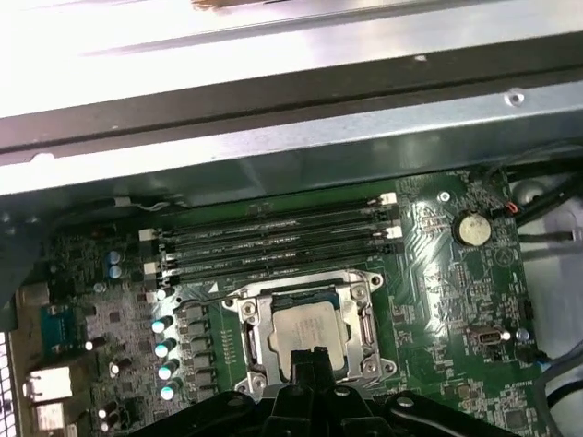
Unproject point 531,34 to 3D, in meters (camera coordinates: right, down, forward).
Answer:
(0.175, -0.134, 0.266)

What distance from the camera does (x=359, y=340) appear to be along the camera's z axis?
0.225 metres

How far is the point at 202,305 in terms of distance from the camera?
229 millimetres

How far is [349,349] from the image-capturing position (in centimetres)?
22.3

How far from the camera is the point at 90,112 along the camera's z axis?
8.7 centimetres

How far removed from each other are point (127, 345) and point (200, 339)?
0.049 m

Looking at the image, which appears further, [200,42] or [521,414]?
[200,42]

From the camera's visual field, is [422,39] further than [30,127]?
Yes

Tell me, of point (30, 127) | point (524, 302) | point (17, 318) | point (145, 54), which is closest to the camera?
point (30, 127)

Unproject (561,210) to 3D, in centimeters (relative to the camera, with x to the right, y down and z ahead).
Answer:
(18.7, -0.5, 25.2)

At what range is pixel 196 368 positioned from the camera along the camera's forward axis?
0.225 meters

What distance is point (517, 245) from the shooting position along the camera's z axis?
0.235m

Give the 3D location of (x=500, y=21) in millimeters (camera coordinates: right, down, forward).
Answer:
(152, -144, 267)

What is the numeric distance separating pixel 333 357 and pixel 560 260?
0.170 metres

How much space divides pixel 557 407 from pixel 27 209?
13.12 inches

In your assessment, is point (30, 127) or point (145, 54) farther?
point (145, 54)

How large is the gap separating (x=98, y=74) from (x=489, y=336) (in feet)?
1.042

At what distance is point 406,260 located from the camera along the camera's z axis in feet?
0.768

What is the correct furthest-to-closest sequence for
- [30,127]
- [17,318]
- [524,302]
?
[524,302], [17,318], [30,127]

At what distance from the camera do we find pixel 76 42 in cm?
26.4

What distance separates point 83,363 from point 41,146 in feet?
0.586

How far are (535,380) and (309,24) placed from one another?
0.285 metres

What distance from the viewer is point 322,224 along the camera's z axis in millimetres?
234
